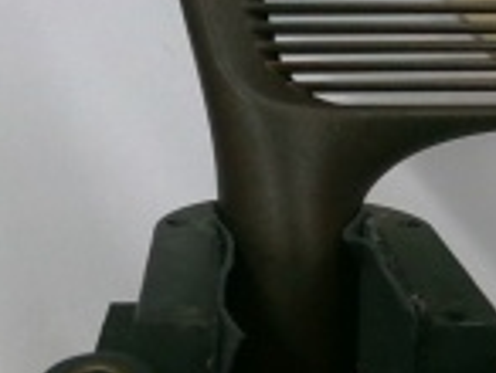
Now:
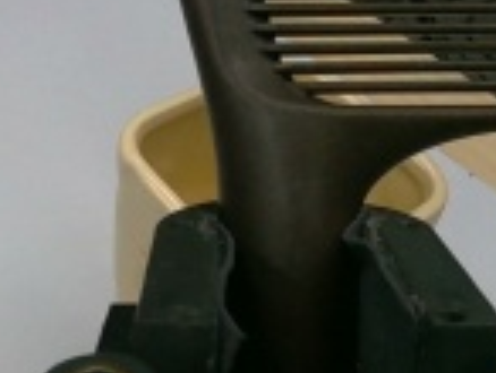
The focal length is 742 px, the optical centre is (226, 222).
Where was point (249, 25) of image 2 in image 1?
moved
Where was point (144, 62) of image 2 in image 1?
out of view
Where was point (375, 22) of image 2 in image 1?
moved
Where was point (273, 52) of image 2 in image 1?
moved
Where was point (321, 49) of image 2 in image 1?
moved
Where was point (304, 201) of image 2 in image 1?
moved
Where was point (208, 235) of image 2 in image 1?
on the gripper
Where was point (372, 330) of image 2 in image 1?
on the gripper
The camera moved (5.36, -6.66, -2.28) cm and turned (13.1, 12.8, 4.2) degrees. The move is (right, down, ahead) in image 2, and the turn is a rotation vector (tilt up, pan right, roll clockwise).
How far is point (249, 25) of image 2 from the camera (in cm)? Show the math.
Match in image 1: it moved, so can't triangulate
Estimated depth ≈ 9.6 cm
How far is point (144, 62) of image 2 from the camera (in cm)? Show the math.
Match in image 1: out of view, so can't triangulate
Estimated depth ≈ 42.1 cm
